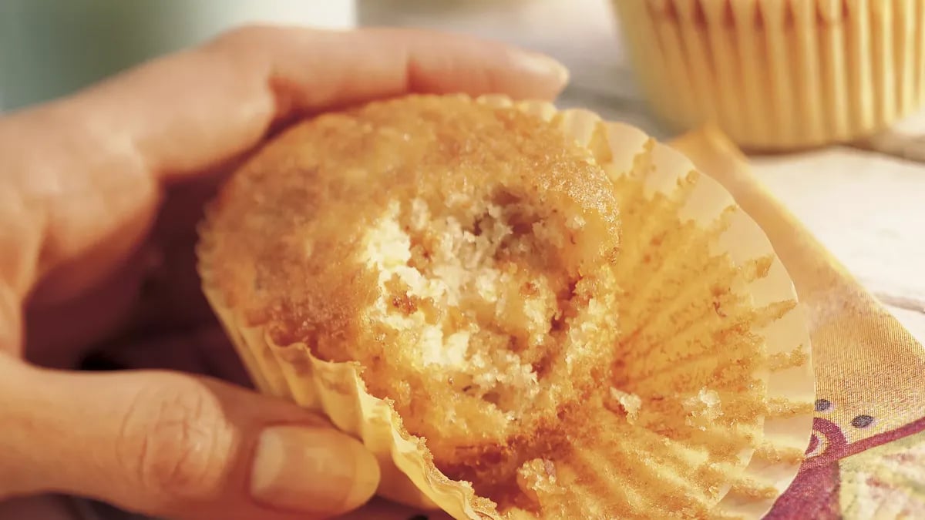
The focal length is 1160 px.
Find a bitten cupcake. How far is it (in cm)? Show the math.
Position in the image: (514, 309)
Edge pixels: (213, 207), (810, 415)
Size in pixels = √((810 − 213)² + (415 − 207)²) = 632 px
True size ≈ 9.8 cm
Distance = focal length × true size / size in pixels = 1160 × 9.8 / 632 = 18.0 cm
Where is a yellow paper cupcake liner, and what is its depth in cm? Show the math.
Position in the image: (661, 350)
Edge pixels: (259, 387), (805, 332)
Size in pixels = √((805 − 259)² + (387 − 332)²) = 549 px
True size ≈ 8.5 cm
Distance = focal length × true size / size in pixels = 1160 × 8.5 / 549 = 18.0 cm
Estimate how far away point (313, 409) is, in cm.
19.0
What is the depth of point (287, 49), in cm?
23.3
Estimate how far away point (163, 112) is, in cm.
21.7
